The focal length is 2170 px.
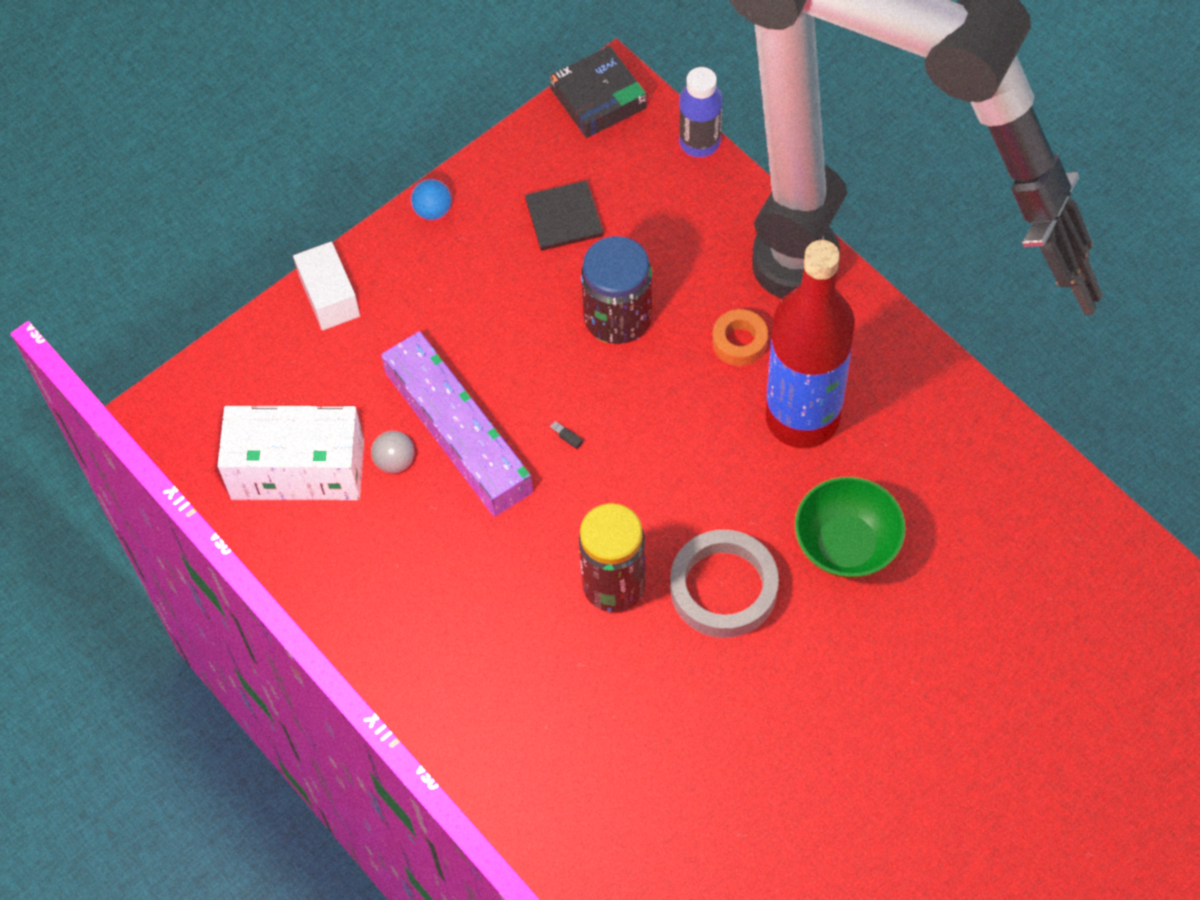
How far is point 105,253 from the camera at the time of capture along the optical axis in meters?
3.03

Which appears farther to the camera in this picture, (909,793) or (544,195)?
(544,195)

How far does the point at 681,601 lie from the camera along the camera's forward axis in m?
2.08

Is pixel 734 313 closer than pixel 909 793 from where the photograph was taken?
No

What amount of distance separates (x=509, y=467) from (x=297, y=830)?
73.1cm

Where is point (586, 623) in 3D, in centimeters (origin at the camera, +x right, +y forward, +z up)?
(-1.3, 209.4, -16.8)

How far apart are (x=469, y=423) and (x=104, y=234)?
109.0 cm

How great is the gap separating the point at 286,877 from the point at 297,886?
0.059 ft

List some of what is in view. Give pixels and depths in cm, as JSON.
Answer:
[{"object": "jar", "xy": [612, 557], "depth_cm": 198.8}]

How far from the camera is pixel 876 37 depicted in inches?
74.38

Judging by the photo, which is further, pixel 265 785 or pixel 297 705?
pixel 265 785

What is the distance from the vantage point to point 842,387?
209.8 cm

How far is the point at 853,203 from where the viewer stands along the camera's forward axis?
119.43 inches

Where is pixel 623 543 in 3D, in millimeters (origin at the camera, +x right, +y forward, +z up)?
(22, 1994, -86)

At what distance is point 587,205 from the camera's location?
2306 millimetres

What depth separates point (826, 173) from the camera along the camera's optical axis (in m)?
2.16

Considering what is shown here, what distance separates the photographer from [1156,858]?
6.473 feet

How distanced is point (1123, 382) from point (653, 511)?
1.00 meters
